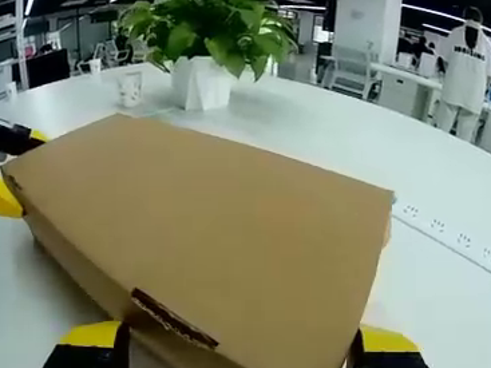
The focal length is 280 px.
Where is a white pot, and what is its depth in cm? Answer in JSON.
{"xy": [201, 80], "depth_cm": 58.1}
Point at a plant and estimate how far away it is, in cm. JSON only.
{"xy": [195, 20], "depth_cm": 48.9}
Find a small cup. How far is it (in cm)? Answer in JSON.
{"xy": [130, 83], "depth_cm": 63.7}
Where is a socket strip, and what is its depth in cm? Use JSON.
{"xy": [430, 225], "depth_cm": 29.1}
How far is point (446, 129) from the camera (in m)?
2.00
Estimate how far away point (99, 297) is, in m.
0.13
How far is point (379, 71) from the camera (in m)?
2.58
